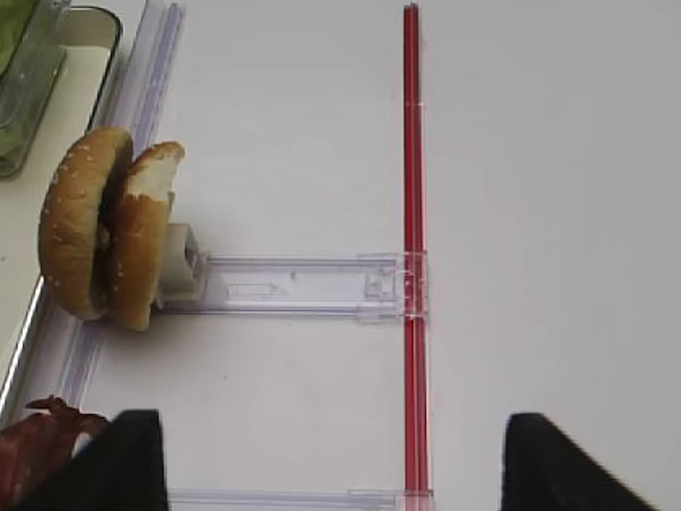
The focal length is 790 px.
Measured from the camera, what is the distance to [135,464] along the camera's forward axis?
103mm

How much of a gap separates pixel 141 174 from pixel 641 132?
0.283m

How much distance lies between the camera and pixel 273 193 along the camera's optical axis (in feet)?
1.461

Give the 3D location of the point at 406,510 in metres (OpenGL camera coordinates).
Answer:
(0.028, -0.108, -0.337)

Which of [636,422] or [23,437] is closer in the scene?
[23,437]

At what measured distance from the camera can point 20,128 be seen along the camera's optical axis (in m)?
0.453

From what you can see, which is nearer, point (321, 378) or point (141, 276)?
point (141, 276)

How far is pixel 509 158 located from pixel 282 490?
8.92 inches

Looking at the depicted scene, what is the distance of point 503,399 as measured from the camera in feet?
1.198

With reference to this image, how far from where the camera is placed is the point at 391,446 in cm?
35.5

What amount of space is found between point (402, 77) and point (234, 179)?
129mm

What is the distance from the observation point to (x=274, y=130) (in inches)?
18.72

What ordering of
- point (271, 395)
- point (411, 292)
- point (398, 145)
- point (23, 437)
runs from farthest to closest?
point (398, 145), point (411, 292), point (271, 395), point (23, 437)

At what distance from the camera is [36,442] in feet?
0.975

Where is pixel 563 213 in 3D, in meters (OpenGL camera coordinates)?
(0.120, 0.023, -0.427)

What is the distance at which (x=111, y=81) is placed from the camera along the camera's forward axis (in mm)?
486

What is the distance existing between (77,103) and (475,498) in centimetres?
33.5

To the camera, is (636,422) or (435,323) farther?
(435,323)

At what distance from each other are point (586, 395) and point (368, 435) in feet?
0.333

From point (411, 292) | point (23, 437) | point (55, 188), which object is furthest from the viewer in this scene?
point (411, 292)

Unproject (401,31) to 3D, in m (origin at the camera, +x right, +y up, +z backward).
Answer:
(0.040, 0.148, -0.523)

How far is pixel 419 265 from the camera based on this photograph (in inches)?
16.21

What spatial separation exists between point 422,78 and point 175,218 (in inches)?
7.00
